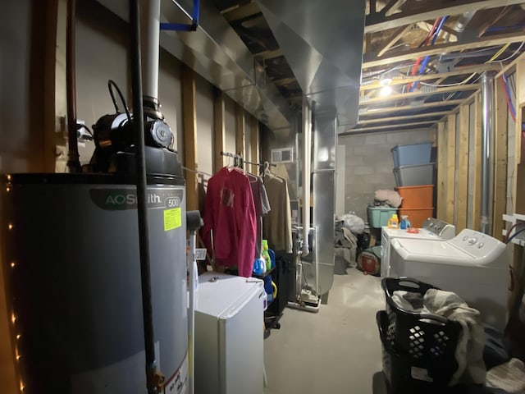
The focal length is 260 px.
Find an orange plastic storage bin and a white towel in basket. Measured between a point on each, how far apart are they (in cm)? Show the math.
Orange plastic storage bin: pixel (416, 195), depth ≈ 337.1 cm
White towel in basket: pixel (466, 335), depth ≈ 124.8 cm
Offset across the image ≈ 124.4 cm
Depth offset = 337.1 - 124.8 = 212.3 cm
Straight-line distance = √(offset across the image² + depth offset²) = √(124.4² + 212.3²) = 246.1 cm
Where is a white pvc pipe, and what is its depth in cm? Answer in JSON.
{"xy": [307, 174], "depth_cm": 229.5}
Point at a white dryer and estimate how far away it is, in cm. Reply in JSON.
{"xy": [459, 269], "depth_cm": 165.2}
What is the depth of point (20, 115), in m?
1.000
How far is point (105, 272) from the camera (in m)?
0.759
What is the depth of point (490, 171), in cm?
216.3
